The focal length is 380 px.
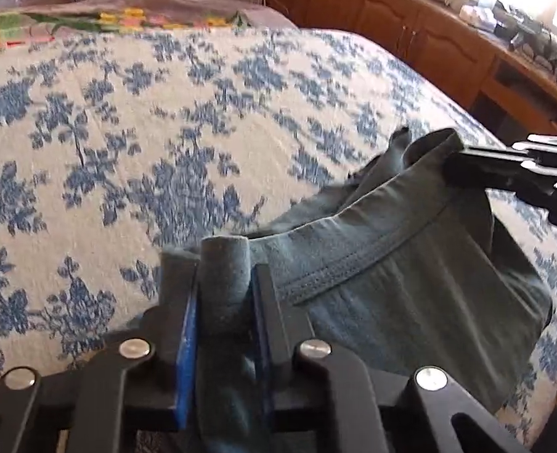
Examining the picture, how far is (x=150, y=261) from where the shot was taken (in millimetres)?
177

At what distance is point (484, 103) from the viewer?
122.8 cm

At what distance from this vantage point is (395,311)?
168 millimetres

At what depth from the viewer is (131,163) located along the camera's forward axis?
0.710 ft

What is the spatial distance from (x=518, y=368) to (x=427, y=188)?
0.373ft

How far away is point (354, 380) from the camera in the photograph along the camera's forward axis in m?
0.07

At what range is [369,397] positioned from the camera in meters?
0.07

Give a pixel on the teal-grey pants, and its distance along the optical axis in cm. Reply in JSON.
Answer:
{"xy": [387, 280], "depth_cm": 17.1}

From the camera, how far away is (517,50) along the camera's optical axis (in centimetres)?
111.8

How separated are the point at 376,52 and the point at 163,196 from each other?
39.7 centimetres

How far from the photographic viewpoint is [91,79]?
26.7 centimetres

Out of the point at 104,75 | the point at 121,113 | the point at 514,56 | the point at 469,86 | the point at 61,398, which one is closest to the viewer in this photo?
the point at 61,398

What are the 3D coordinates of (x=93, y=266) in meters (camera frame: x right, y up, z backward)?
(-0.087, -0.021, -0.165)

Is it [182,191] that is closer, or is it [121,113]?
[182,191]

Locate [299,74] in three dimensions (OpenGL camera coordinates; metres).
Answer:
(0.024, 0.149, -0.355)

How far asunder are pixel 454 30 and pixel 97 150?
143.5 centimetres

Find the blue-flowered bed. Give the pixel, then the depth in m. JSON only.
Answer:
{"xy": [122, 138], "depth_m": 0.229}

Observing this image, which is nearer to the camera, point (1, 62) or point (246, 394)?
point (246, 394)

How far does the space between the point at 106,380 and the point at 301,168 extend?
0.21 m
